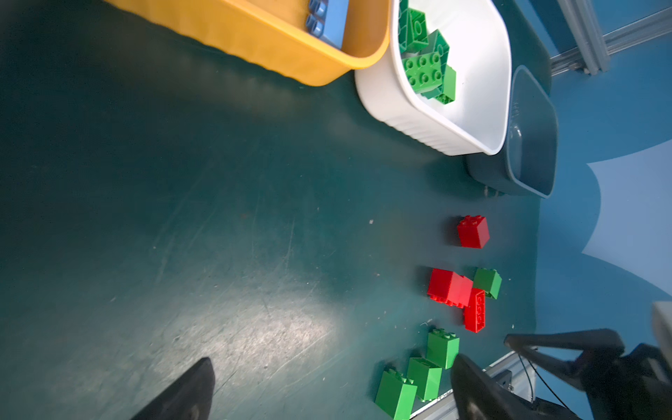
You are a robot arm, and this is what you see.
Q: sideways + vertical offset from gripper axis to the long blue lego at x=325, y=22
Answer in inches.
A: left 0.1 inches; up 5.6 inches
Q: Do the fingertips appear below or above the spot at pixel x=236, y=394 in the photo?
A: above
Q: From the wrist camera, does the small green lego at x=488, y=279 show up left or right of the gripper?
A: right
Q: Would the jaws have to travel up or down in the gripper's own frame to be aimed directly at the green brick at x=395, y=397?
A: down
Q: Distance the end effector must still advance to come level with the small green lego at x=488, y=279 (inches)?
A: 10.7 inches
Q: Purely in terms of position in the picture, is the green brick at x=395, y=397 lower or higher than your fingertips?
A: lower
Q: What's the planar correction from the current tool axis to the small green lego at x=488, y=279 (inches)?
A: right 11.2 inches; down 6.9 inches
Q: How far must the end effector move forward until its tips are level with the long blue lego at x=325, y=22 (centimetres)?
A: 18.1 centimetres
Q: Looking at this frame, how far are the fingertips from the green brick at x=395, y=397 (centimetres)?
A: 24.5 centimetres
